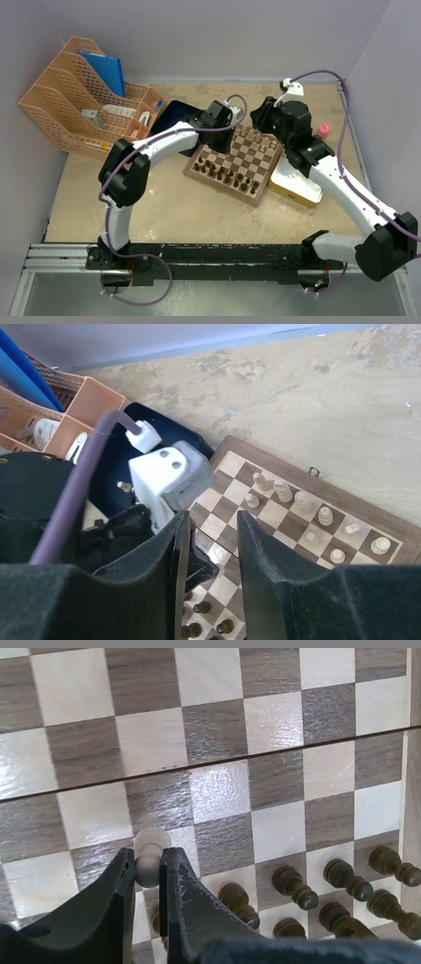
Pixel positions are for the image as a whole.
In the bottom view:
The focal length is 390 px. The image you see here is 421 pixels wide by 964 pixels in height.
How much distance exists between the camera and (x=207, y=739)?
187 millimetres

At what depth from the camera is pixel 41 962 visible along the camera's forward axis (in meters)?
0.042

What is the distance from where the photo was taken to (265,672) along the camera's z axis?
0.187m

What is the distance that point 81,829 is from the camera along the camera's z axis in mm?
180

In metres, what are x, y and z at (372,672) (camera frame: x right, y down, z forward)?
(0.083, -0.068, 0.206)

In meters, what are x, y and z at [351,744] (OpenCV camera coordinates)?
(0.074, -0.033, 0.214)

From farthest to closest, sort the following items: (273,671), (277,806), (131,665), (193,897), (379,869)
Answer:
(379,869) > (277,806) > (273,671) > (131,665) > (193,897)

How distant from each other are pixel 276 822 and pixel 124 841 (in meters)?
0.080

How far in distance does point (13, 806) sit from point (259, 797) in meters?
0.118

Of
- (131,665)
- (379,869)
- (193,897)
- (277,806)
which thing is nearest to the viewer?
(193,897)

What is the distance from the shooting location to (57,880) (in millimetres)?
183

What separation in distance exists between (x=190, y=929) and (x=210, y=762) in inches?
4.93

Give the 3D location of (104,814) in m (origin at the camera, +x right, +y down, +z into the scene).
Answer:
(-0.050, 0.004, 0.181)

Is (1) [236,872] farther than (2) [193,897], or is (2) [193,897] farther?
(1) [236,872]

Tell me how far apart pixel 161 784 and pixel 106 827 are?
33 millimetres

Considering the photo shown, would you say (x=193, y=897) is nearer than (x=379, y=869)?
Yes

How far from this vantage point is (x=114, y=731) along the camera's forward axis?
6.79 inches

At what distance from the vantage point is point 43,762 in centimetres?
16.6

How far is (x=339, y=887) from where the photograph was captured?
23.0cm

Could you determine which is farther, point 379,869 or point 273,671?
point 379,869

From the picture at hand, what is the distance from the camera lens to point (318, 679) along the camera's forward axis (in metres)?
0.197

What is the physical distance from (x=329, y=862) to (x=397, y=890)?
5.7 centimetres

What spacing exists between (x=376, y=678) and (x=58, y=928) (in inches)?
7.79
